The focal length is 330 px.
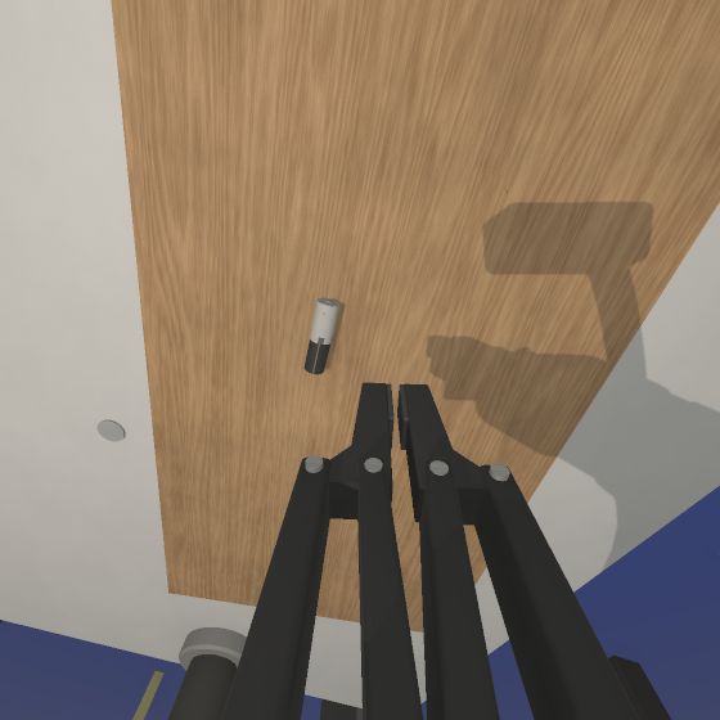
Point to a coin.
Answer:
(111, 431)

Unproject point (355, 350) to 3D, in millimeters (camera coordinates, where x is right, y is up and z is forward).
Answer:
(-3, 7, 228)

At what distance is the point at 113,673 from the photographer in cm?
185.7

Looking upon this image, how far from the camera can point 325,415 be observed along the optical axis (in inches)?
9.98

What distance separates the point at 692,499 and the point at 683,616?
186.9 centimetres

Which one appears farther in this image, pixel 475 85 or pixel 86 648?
pixel 86 648

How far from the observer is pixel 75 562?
0.353m

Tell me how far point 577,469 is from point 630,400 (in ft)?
0.234

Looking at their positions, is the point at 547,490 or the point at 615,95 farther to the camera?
the point at 547,490

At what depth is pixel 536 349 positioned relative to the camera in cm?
22.2

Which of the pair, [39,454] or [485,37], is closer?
[485,37]

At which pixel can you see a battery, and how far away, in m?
(322, 336), 0.208 m

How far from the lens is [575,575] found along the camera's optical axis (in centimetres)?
33.2

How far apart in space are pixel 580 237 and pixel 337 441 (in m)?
0.215

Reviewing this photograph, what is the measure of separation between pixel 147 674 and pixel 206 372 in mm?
2637

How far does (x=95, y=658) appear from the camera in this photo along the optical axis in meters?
1.787

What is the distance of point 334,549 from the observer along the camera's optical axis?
0.326 meters

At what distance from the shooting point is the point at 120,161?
18.2cm

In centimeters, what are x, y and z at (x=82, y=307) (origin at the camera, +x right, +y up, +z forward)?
(-18.9, 3.6, 22.2)
